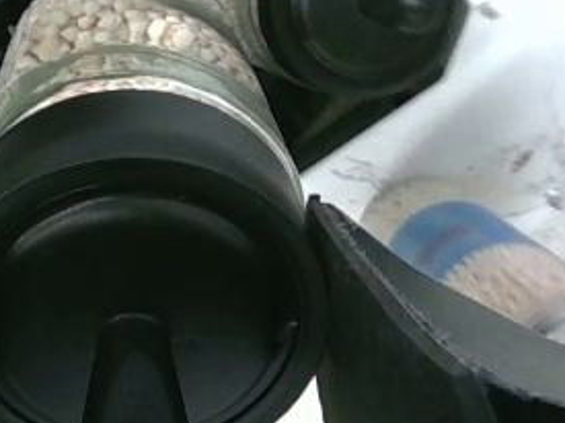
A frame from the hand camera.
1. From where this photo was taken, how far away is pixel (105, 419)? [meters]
Close to 0.101 meters.
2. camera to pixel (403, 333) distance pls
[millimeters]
Its depth is about 95 millimeters.
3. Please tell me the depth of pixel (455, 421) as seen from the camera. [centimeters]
Estimated at 8.2 centimeters.
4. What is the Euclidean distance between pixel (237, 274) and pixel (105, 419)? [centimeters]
Estimated: 3.2 centimeters.
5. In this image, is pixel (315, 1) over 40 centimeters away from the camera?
no
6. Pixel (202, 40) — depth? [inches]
Somewhere near 6.3 inches.
